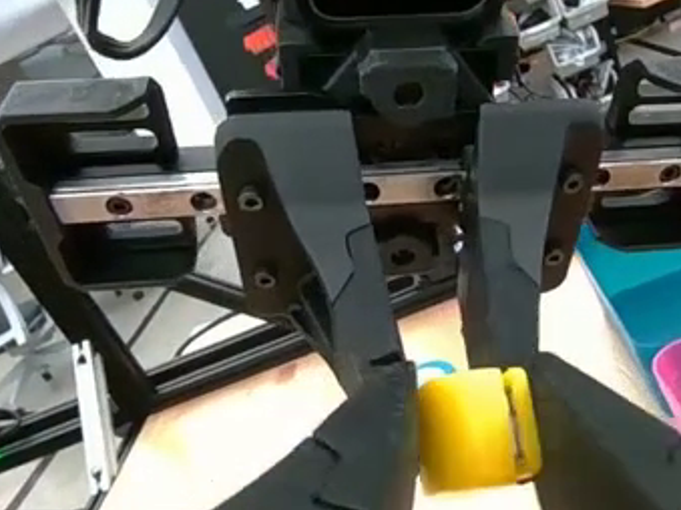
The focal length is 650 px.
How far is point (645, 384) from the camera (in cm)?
38.6
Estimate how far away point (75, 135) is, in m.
0.156
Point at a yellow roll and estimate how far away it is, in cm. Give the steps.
Pixel: (481, 452)
Endpoints: (470, 372), (483, 486)
Apparent span = √((483 - 470)² + (486 - 372)²) = 115 px
True span ≈ 1.6 cm
Depth = focal length × true span / apparent span = 650 × 1.6 / 115 = 9.0 cm
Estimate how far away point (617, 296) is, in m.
0.476
